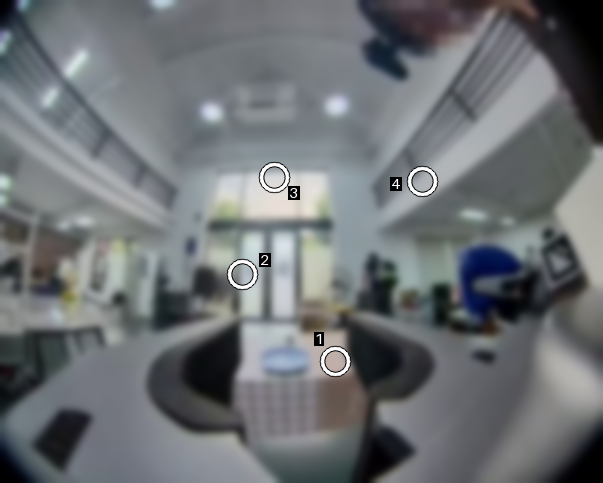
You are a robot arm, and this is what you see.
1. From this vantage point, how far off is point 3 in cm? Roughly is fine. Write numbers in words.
Four hundred sixty-nine centimetres.
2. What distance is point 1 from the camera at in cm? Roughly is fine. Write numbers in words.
Sixty-seven centimetres.
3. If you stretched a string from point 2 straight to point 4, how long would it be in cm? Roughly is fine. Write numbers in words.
Four hundred fifty-four centimetres.
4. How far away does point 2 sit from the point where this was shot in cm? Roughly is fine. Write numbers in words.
Three hundred ninety-four centimetres.
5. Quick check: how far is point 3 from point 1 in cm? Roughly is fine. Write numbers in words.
Four hundred ninety-two centimetres.
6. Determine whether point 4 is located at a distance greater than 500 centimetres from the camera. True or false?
False.
